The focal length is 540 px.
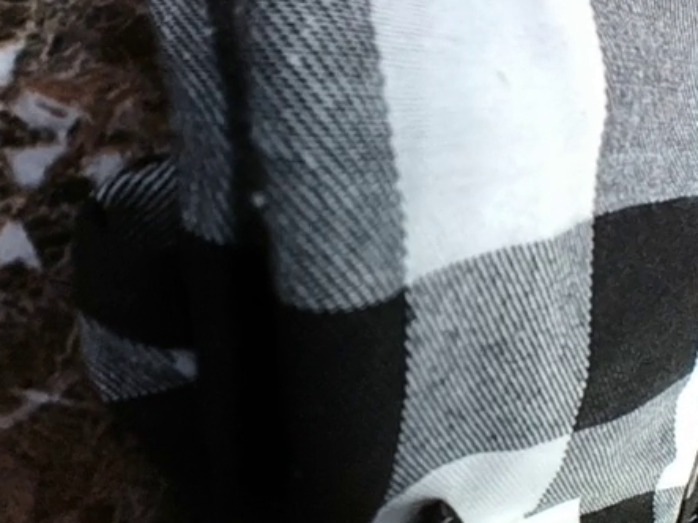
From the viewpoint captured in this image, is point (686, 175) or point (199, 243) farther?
point (686, 175)

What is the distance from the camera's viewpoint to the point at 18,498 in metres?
0.065

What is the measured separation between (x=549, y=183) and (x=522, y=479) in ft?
0.144

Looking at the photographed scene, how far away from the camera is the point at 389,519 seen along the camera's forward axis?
2.47 inches

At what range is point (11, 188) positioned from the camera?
5.8 centimetres

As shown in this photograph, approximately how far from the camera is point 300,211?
4.8 centimetres

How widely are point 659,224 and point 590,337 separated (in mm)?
23

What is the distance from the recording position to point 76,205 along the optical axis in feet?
0.210

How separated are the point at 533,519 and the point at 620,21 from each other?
0.258ft

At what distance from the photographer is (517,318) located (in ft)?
0.205

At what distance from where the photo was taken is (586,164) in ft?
0.212

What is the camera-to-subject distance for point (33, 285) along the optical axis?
0.205 feet

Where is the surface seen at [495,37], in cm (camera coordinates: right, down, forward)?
(1.6, -2.4, 5.3)

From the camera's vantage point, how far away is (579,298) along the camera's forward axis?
6.8 centimetres

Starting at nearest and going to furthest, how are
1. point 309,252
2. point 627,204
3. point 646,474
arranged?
1. point 309,252
2. point 627,204
3. point 646,474

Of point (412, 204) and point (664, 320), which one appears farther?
point (664, 320)

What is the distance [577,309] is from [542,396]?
0.013m

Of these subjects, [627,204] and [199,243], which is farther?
[627,204]

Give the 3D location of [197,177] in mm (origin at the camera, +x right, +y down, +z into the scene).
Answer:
(-14, -8, 49)

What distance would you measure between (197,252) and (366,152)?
0.019m

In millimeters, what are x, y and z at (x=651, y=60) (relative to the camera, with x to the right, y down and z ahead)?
(46, -30, 69)

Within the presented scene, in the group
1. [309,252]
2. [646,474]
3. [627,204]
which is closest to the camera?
[309,252]
